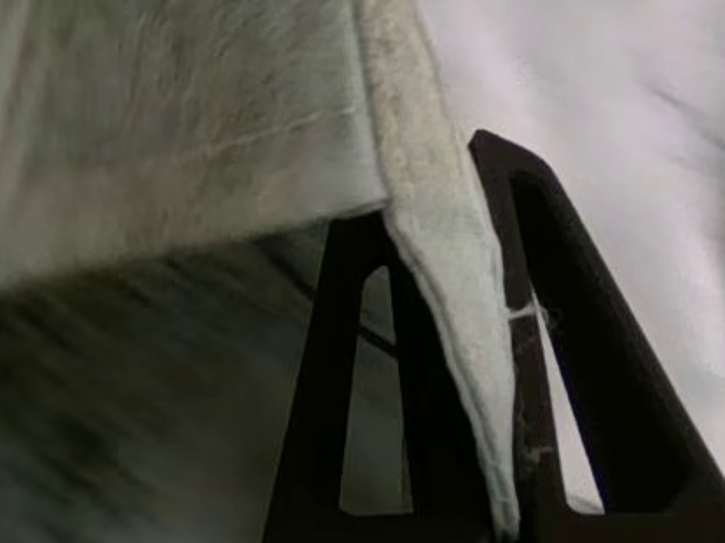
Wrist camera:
[request] Not the pixel distance, the real one: how far is point (673,91) from point (631,61)? A rough figure will do.
[reply] 1 centimetre
[request] Depth of point (484,103) from the viewer?
Options: 18 centimetres | 36 centimetres
[reply] 18 centimetres
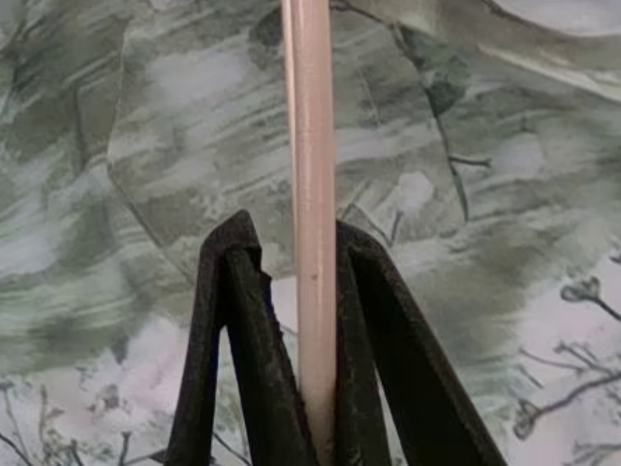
[request] Not the pixel distance, the real one: how far is point (44,133) from point (368,195)?
Options: 15 centimetres | 4 centimetres | 8 centimetres
[reply] 15 centimetres
[request] Depth of point (44,133) from the viewer?
Options: 61 centimetres | 95 centimetres | 39 centimetres | 25 centimetres
[reply] 39 centimetres
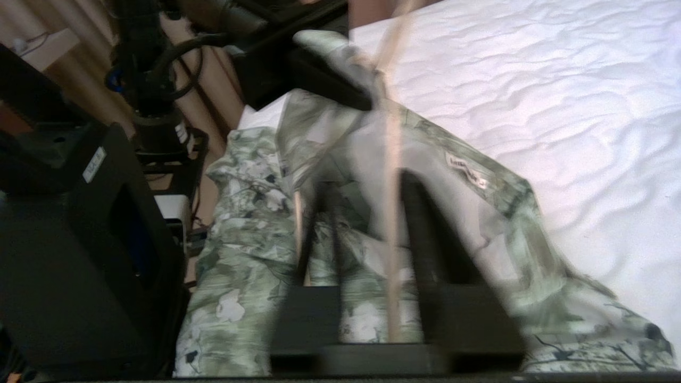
[request] Not the pixel distance, the real one: how far is point (258,224) from point (625,145)?
Options: 474 centimetres | 99 centimetres | 45 centimetres | 217 centimetres
[reply] 45 centimetres
[request] Depth of point (659,205) from the viewer?
Options: 6 centimetres | 18 centimetres | 10 centimetres | 33 centimetres
[reply] 33 centimetres
